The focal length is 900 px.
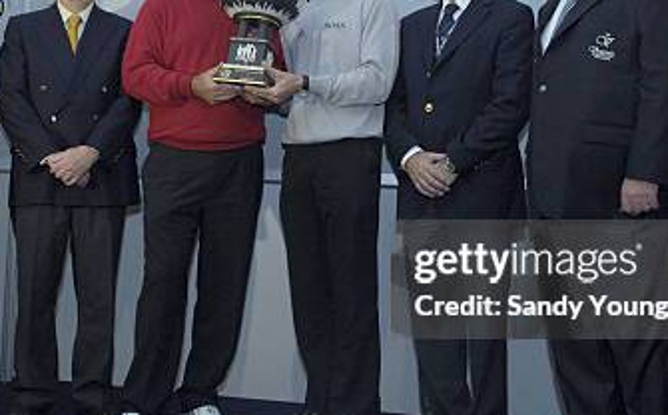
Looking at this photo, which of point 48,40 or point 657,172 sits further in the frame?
point 48,40

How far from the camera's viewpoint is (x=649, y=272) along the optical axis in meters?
2.42

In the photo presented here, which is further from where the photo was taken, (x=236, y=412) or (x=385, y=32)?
(x=236, y=412)

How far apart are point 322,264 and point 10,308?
1.60 m

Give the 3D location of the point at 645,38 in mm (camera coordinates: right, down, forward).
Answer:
(809, -441, 2387)

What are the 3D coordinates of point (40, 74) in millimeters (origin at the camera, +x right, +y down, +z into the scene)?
(-1000, -451, 3013)

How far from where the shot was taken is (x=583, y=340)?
99.2 inches

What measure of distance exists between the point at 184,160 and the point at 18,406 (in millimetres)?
1020

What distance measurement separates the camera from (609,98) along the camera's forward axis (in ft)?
7.95

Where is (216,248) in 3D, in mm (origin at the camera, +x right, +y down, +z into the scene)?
(-380, 131, 2908)

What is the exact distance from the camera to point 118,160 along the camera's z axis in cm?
306

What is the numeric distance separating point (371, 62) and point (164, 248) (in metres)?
0.87

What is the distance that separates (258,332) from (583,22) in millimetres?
1834

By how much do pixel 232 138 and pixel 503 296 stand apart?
97 centimetres

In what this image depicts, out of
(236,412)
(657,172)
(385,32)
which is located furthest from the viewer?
(236,412)

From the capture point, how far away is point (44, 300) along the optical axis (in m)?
3.05

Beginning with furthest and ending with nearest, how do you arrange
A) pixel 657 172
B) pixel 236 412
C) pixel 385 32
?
pixel 236 412 → pixel 385 32 → pixel 657 172

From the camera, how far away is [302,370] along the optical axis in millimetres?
3604

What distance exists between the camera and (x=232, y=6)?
2.67 metres

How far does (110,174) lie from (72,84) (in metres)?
0.33

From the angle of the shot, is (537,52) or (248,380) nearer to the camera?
(537,52)

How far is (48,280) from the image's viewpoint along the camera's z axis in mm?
3050

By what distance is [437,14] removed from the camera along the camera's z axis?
2.87 meters
